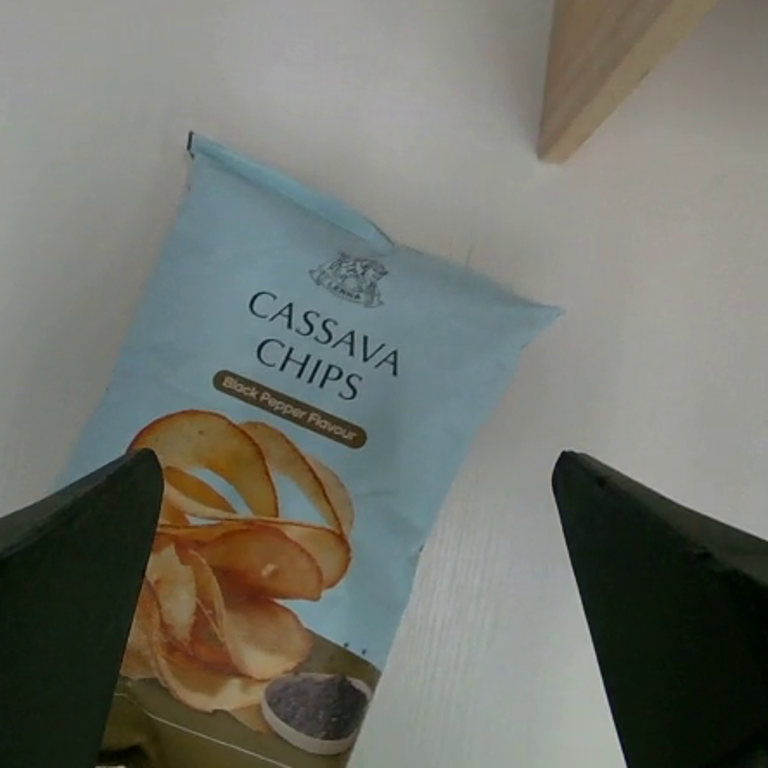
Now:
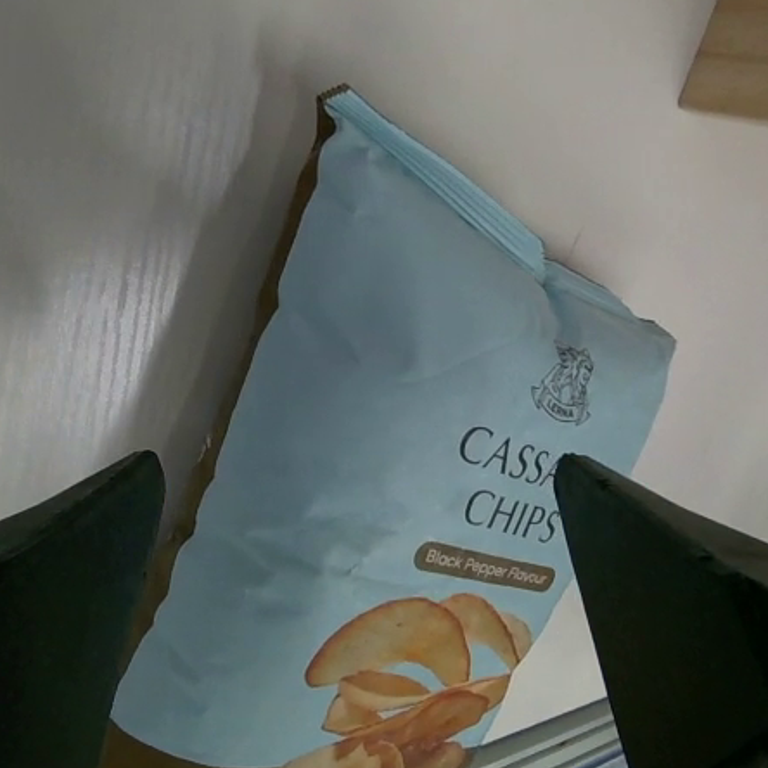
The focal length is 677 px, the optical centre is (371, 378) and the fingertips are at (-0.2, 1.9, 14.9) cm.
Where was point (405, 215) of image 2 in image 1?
[221, 184]
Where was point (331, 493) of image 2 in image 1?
[155, 328]
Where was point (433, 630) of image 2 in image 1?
[233, 448]
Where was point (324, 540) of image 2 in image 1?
[148, 358]
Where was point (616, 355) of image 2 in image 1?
[428, 277]
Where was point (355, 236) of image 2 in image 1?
[191, 198]
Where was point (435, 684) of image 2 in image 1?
[241, 506]
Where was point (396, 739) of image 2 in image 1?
[207, 556]
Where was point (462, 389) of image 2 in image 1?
[249, 268]
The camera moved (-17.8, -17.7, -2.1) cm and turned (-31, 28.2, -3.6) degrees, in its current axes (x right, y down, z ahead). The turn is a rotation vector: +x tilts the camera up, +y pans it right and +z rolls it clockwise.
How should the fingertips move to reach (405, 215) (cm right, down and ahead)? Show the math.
Match in image 1: (221, 184)
Lens distortion: small
With the camera's turn undone = (221, 184) rotated by (31, -28.2, 3.6) degrees = (-402, -615)
Disparity in y = -615 - 215 = -830 px
Pixels from centre = -615 - 378 = -993 px
Depth = (focal length · move down - pixels from centre · move ahead) / disparity = (677 · (-17.7) - (-993) · (-2.1)) / (-830) = (-11982.9 - 2085.3) / (-830) = -14068.2 / (-830) = 16.9 cm
Right of the camera = (x - centre x) · depth / focal length = (405 - 371) · 16.9 / 677 = 0.8 cm
Down from the camera = (y - centre y) · depth / focal length = (215 - 378) · 16.9 / 677 = -4.1 cm
From the fingertips = (right, down, depth) - fingertips = (0.8, -4.1, 16.9) - (-0.2, 1.9, 14.9) = (1.0, -6.0, 2.0) cm
If I closed now, would that point be between the fingertips? no
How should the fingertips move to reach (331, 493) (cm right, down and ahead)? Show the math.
Match in image 1: (155, 328)
Lens distortion: small
With the camera's turn undone = (155, 328) rotated by (31, -28.2, 3.6) degrees = (-476, -286)
Disparity in x = -476 - 331 = -807 px
Pixels from centre = -476 - 371 = -847 px
Depth = (focal length · move right - pixels from centre · move ahead) / disparity = (677 · (-17.8) - (-847) · (-2.1)) / (-807) = (-12050.6 - 1778.7) / (-807) = -13829.3 / (-807) = 17.1 cm
Right of the camera = (x - centre x) · depth / focal length = (331 - 371) · 17.1 / 677 = -1.0 cm
Down from the camera = (y - centre y) · depth / focal length = (493 - 378) · 17.1 / 677 = 2.9 cm
From the fingertips = (right, down, depth) - fingertips = (-1.0, 2.9, 17.1) - (-0.2, 1.9, 14.9) = (-0.8, 1.0, 2.2) cm
If I closed now, would that point be between the fingertips? no
